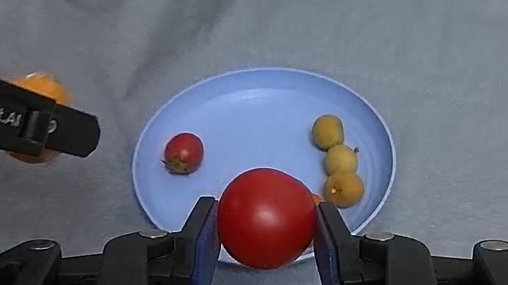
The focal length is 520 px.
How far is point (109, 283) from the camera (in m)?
0.077
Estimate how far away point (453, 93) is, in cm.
46.5
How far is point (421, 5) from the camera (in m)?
0.577
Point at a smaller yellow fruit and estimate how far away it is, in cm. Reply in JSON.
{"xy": [352, 189], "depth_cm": 36.1}
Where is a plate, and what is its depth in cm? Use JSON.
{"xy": [251, 117], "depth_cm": 44.5}
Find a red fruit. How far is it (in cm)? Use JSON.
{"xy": [266, 212], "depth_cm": 13.2}
